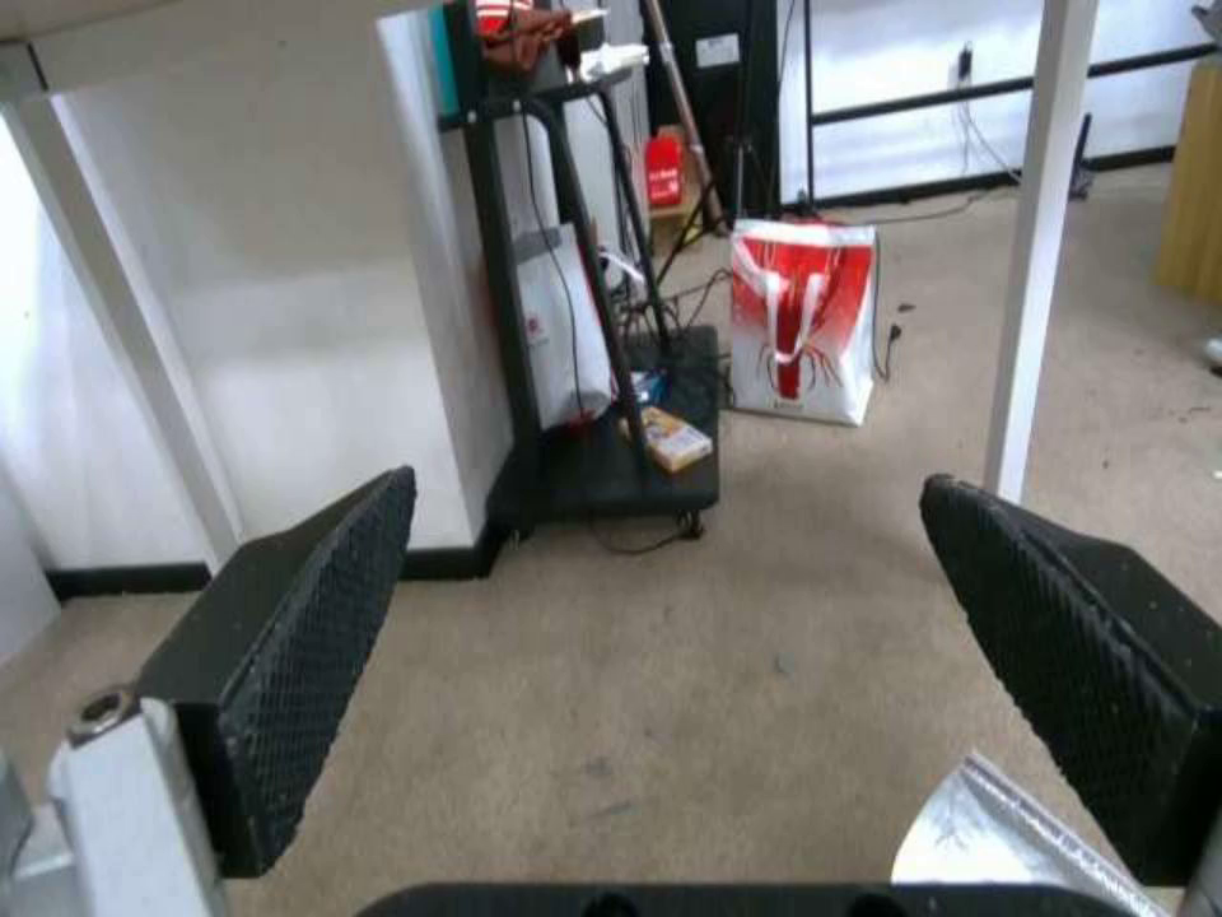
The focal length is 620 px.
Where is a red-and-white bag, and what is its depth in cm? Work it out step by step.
Position in the image: (803, 275)
Opposite edges: (732, 320), (874, 324)
Apparent size = √((874 − 732)² + (324 − 320)²) = 142 px
Actual size ≈ 28.2 cm
Depth = focal length × actual size / apparent size = 620 × 28.2 / 142 = 123.1 cm
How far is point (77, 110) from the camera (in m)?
0.87
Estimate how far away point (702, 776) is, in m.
0.72
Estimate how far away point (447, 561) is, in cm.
106.4
